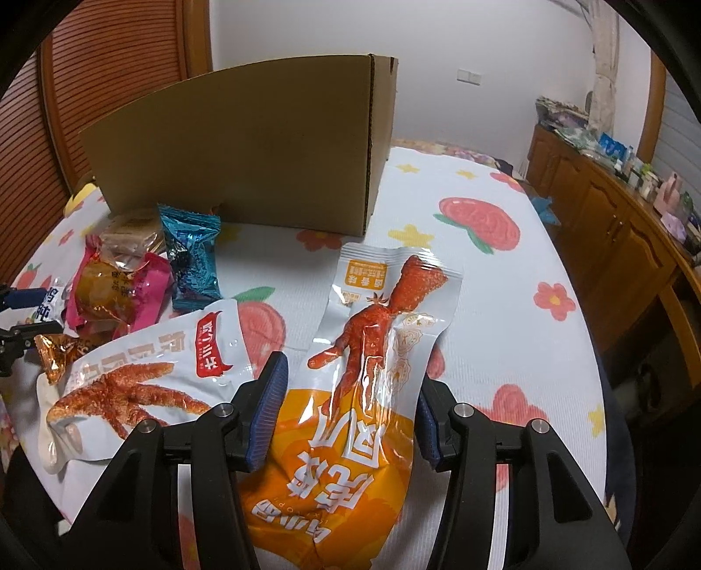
(1) In this image, which is closer: the blue candy wrapper at 192,259 or the white chicken foot packet at 144,377?
[1] the white chicken foot packet
[2] the blue candy wrapper
Solution: [1] the white chicken foot packet
(2) Does the gap between the lens and the surface at 355,217 exceed 9 centimeters?
[1] No
[2] Yes
Solution: [2] Yes
(3) Of the surface at 496,181 and the surface at 303,226, which lies nearer to the camera?
[1] the surface at 496,181
[2] the surface at 303,226
Solution: [2] the surface at 303,226
(4) If I'm looking through this camera, how far away is the surface at 229,461?
[1] 10.6 centimeters
[2] 6.1 centimeters
Solution: [2] 6.1 centimeters
(5) I need to know: is the surface at 178,164 nearer the camera than the surface at 498,195 is?
[1] No
[2] Yes
Solution: [2] Yes
(6) The blue candy wrapper at 192,259 to the white chicken foot packet at 144,377, how far?
[1] 13.3 centimeters
[2] 6.7 centimeters
Solution: [2] 6.7 centimeters
(7) Determine whether the surface at 321,469 is positioned at a distance of less than 10 centimeters from the camera.
[1] Yes
[2] No
Solution: [1] Yes
